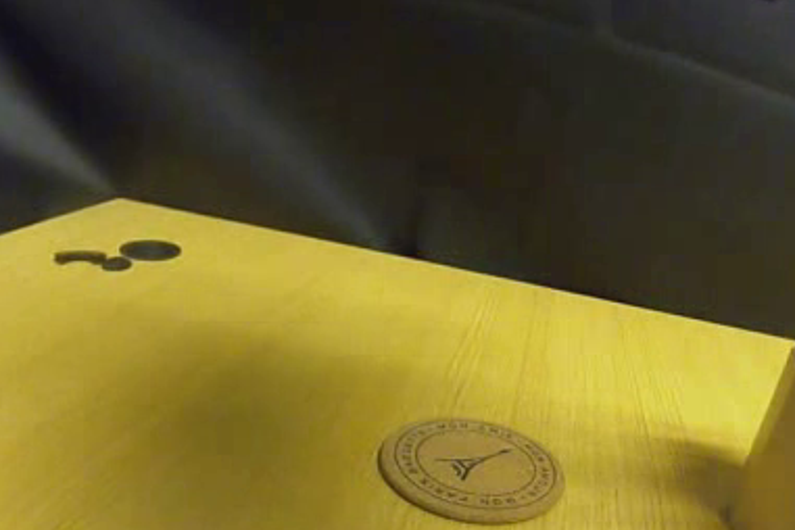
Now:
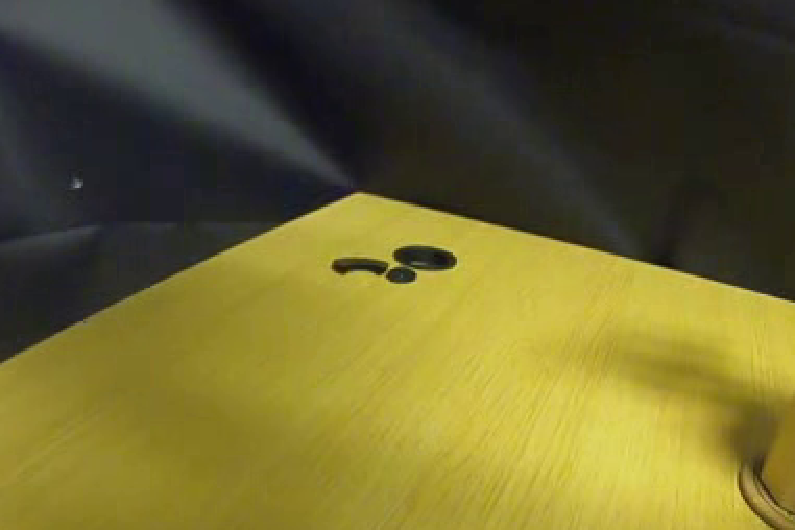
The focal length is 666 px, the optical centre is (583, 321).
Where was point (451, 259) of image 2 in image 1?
[176, 251]
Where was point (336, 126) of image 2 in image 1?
[96, 132]
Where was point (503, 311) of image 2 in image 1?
[203, 293]
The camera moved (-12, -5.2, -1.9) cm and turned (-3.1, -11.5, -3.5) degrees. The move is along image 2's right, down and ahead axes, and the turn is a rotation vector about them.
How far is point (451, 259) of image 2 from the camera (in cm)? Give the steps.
In image 1: (176, 251)
Lens distortion: too large to triangulate
Estimated depth ≈ 54.4 cm
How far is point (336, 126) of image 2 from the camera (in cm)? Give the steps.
In image 1: (96, 132)
Lens distortion: too large to triangulate
Estimated depth ≈ 59.2 cm
